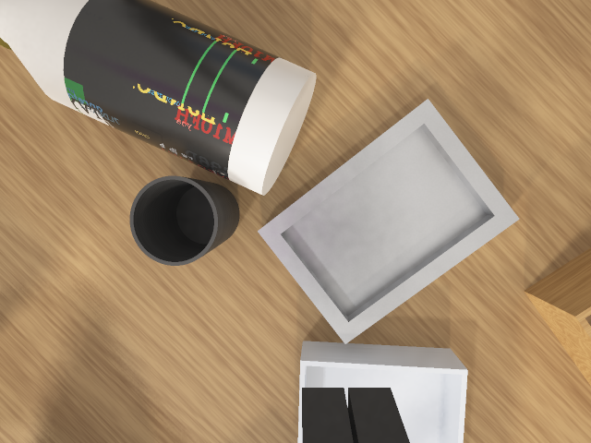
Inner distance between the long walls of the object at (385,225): 5.2 centimeters
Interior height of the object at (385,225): 0.8 centimeters
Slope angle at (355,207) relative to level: 0°
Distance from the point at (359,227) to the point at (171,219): 9.0 centimeters
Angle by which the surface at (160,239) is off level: 88°
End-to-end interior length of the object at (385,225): 8.1 centimeters
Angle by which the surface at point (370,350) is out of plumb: 0°
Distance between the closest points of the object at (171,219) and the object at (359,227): 1.2 centimeters
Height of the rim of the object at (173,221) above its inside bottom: 4.2 centimeters
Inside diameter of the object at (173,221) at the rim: 3.2 centimeters
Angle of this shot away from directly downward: 6°
